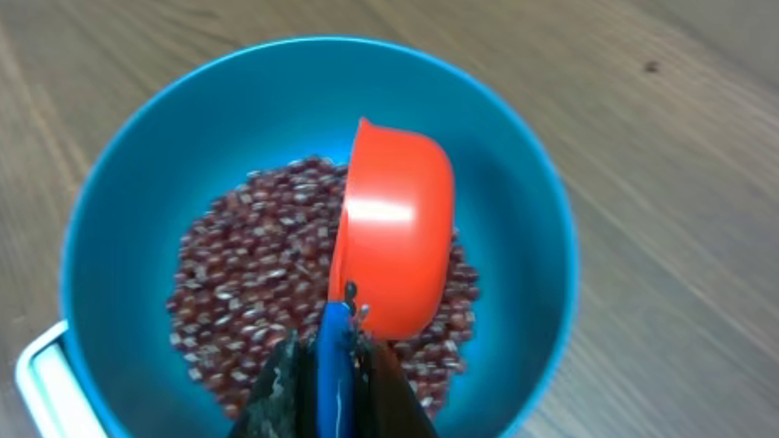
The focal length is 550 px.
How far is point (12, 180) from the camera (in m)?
0.310
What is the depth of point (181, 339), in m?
0.216
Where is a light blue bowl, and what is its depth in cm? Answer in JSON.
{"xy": [266, 107], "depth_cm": 24.3}
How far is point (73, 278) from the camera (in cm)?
17.5
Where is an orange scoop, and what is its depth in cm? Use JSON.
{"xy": [394, 239], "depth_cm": 13.6}
